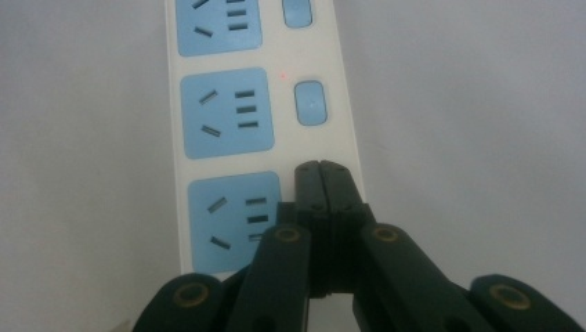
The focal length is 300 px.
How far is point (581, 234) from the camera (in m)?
0.138
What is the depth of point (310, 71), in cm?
11.9
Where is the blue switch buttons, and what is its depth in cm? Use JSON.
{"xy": [310, 103], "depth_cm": 11.7}
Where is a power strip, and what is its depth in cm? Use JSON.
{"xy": [208, 180], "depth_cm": 11.2}
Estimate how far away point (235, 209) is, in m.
0.110
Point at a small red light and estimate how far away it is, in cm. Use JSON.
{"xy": [282, 75], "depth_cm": 11.9}
